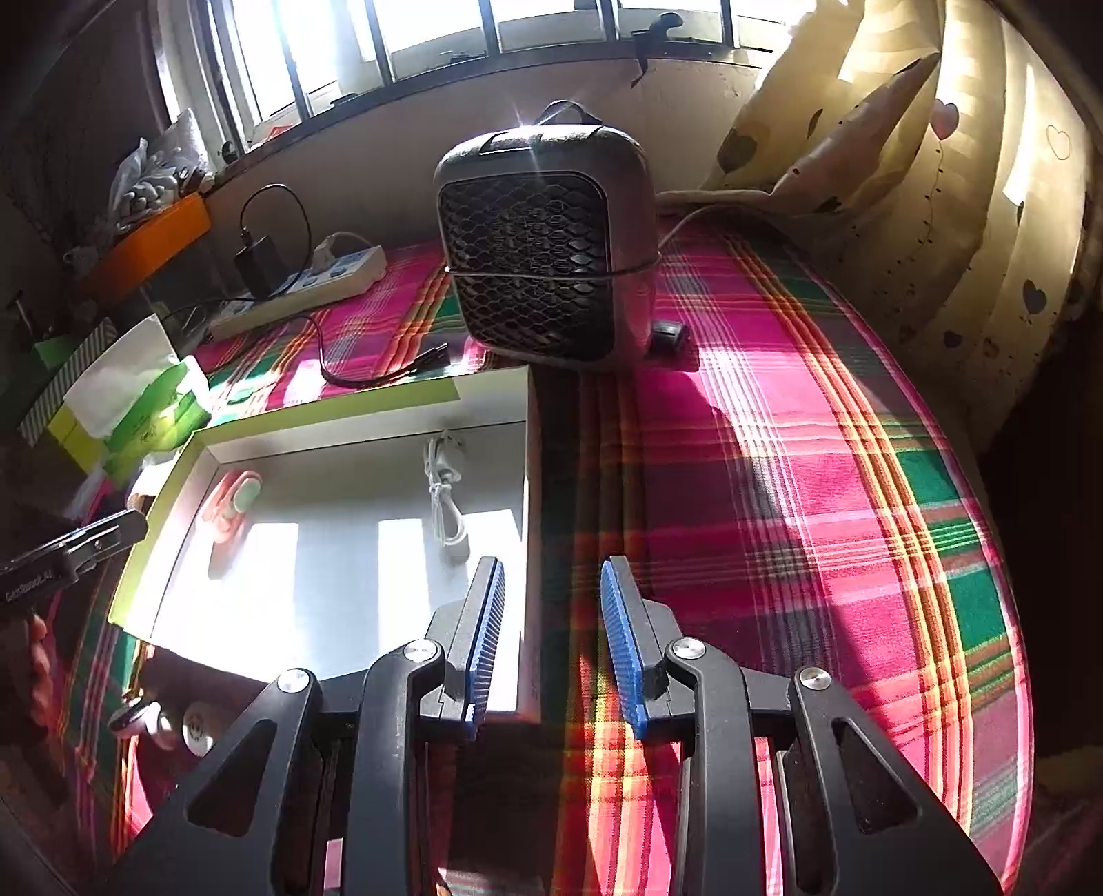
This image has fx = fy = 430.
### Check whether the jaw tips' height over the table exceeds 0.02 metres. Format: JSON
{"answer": true}

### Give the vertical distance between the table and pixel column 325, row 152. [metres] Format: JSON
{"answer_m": 0.157}

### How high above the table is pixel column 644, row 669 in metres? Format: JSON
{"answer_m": 0.067}

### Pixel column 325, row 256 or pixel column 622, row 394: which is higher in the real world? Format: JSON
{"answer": "pixel column 325, row 256"}

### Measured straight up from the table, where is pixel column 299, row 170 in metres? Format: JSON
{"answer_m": 0.149}

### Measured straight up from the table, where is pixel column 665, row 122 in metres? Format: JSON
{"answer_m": 0.109}

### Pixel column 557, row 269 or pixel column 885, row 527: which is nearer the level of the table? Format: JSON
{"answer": "pixel column 885, row 527"}

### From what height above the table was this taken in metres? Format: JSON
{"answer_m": 0.152}

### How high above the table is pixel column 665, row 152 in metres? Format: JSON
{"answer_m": 0.070}

